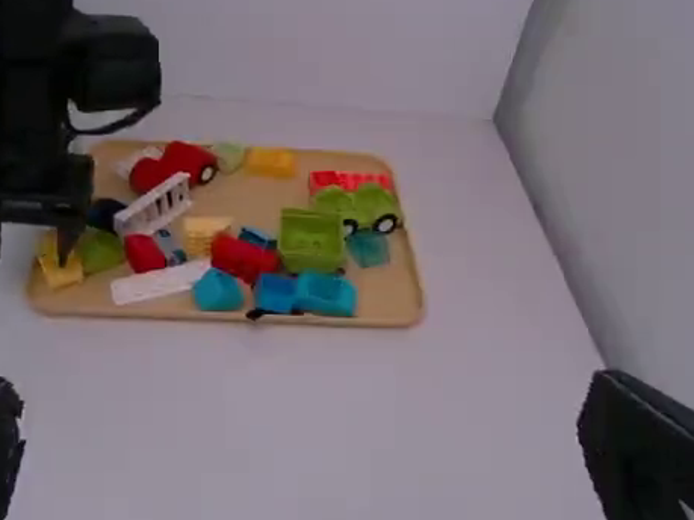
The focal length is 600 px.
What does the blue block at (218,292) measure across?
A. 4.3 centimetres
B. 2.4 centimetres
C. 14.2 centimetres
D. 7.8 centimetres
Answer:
A
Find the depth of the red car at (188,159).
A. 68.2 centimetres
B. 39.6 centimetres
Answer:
A
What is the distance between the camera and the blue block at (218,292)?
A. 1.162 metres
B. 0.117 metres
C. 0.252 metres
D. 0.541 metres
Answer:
D
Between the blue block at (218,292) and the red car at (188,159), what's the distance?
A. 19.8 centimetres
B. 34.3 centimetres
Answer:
A
